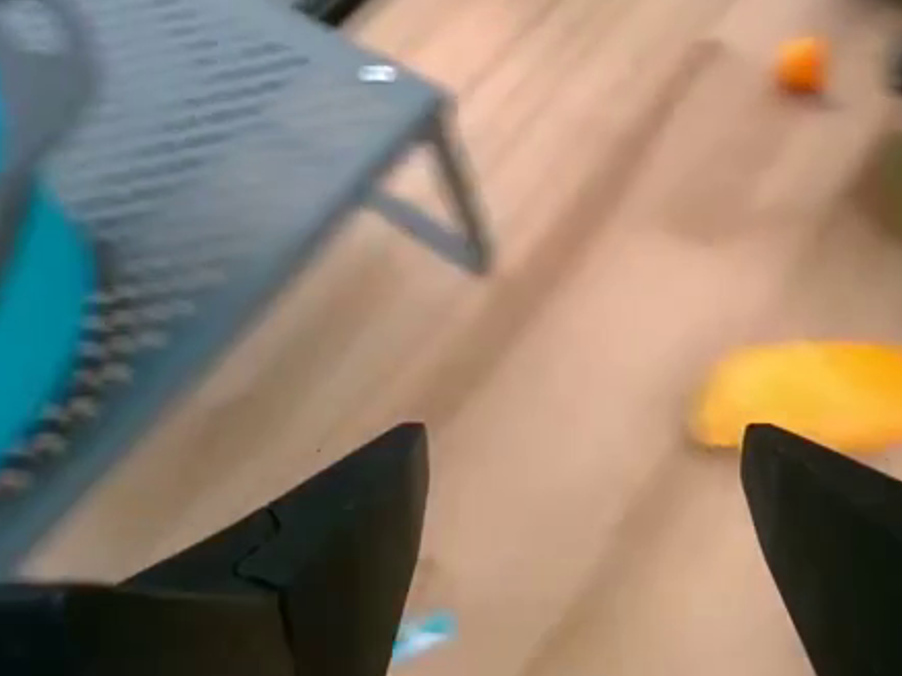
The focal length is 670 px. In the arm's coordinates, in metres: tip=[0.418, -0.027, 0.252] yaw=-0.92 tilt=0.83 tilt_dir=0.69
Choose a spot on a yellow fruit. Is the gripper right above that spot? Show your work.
Yellow fruit: pixel (816, 395)
Spot straight below the gripper: (573, 613)
Error right in the picture ~ 0.120 m
Error up in the picture ~ 0.092 m
Picture right, in the arm's axes = (cos(yaw), sin(yaw)) = (cos(-0.92), sin(-0.92)) = (0.606, -0.796)
Picture up, in the arm's axes = (-sin(yaw), cos(yaw)) = (0.796, 0.606)
Move = error right * picture right + error up * picture up = 0.120 * (0.606, -0.796) + 0.092 * (0.796, 0.606) = (0.146, -0.040) m
New position = tip + move = (0.418, -0.027) + (0.146, -0.040) = (0.564, -0.067) m
Length of the move = sqrt(0.146**2 + (-0.040)**2) = 0.151 m
Lined up (within 0.02 m)? 0.151 >= 0.02, so no
